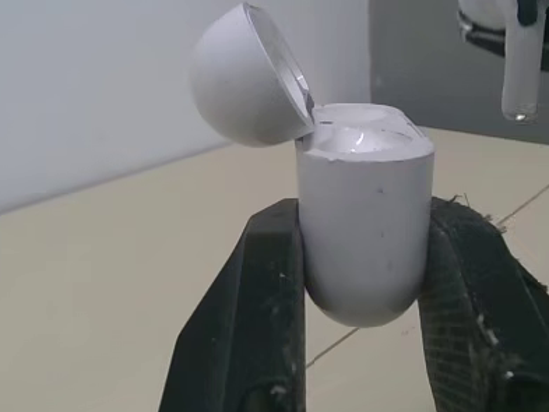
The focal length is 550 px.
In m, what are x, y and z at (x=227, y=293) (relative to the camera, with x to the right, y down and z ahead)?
(-0.006, 0.011, 0.071)

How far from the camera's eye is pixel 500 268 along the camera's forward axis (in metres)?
0.070

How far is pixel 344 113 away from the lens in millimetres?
86

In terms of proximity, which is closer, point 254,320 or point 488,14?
point 254,320

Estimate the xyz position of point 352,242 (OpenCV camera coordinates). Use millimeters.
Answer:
(11, 5, 78)

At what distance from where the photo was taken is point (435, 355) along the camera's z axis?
7.8 cm

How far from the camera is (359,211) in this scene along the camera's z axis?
0.251 ft

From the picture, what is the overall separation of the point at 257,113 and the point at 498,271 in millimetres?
38

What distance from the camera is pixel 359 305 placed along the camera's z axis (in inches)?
3.21

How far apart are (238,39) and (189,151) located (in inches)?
24.71

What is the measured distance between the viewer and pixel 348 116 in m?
0.085

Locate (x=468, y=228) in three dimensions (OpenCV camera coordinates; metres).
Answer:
(0.028, 0.003, 0.079)

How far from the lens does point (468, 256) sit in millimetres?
72

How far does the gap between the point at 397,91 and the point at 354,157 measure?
0.793 m

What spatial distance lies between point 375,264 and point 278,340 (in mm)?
22

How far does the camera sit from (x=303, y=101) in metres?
0.082

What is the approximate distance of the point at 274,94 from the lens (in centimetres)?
7.5

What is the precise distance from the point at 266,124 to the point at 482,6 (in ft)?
0.136

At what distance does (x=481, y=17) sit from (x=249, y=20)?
40 mm
